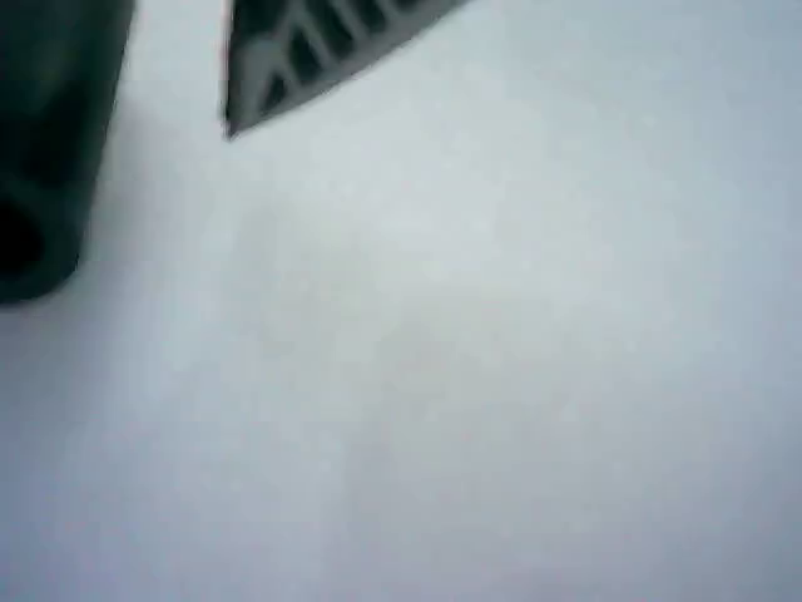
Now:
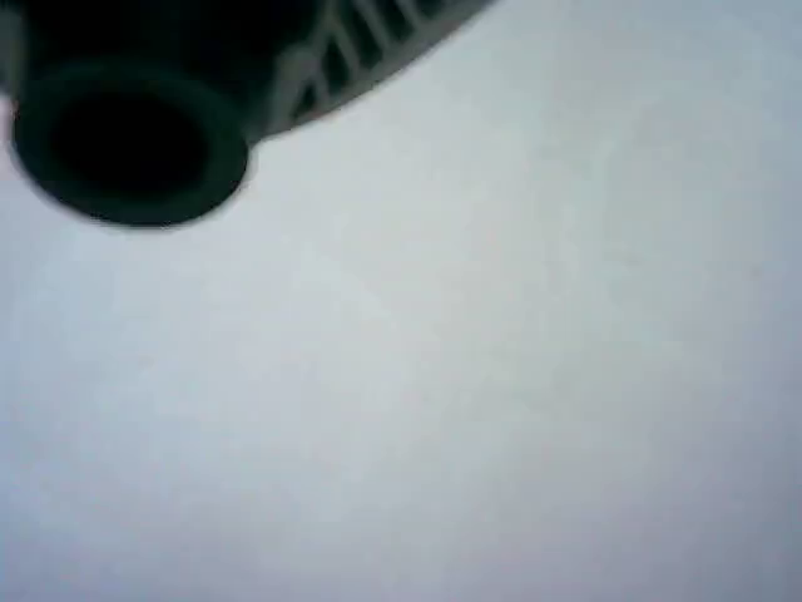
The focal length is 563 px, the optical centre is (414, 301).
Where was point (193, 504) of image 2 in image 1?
[246, 539]
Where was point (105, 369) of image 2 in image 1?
[107, 413]
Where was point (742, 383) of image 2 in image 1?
out of view
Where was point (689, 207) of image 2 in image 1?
out of view
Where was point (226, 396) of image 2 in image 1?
[263, 434]
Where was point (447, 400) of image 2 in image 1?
[553, 425]
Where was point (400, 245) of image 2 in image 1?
[482, 238]
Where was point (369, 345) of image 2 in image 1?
[443, 368]
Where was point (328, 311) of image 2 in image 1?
[384, 331]
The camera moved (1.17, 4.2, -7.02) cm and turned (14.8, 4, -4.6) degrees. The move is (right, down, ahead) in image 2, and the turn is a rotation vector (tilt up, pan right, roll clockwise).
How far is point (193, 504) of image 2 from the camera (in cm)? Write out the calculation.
In image 1: (246, 539)
Lens distortion: small
Without the rotation = (246, 539) rotated by (-14.8, -4, 4.6) degrees = (141, 726)
Parallax in y = 726 - 504 = 222 px
Pixels from centre = 726 - 301 = 425 px
Depth = (focal length × move down - pixels from centre × move ahead) / parallax = (563 × 4.2 - 425 × (-7.02)) / 222 = (2364.6 - (-2983.5)) / 222 = 5348.1 / 222 = 24.1 cm
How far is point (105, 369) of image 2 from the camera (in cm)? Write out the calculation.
In image 1: (107, 413)
Lens distortion: small
Without the rotation = (107, 413) rotated by (-14.8, -4, 4.6) degrees = (8, 554)
Parallax in y = 554 - 369 = 185 px
Pixels from centre = 554 - 301 = 253 px
Depth = (focal length × move down - pixels from centre × move ahead) / parallax = (563 × 4.2 - 253 × (-7.02)) / 185 = (2364.6 - (-1776.06)) / 185 = 4140.66 / 185 = 22.4 cm
